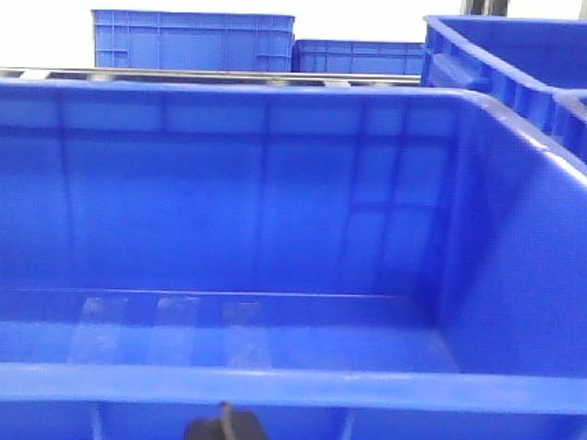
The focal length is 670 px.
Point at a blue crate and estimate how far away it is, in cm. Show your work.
Pixel: (139, 40)
Endpoints: (95, 38), (291, 44)
Size in the image = √((291 − 95)² + (44 − 38)²) = 196 px
Real size ≈ 35.8 cm
Depth = focal length × real size ÷ size in the image = 670 × 35.8 ÷ 196 = 122.4 cm
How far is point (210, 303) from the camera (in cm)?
48.8
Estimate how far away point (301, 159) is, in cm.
44.8
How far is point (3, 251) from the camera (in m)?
0.48
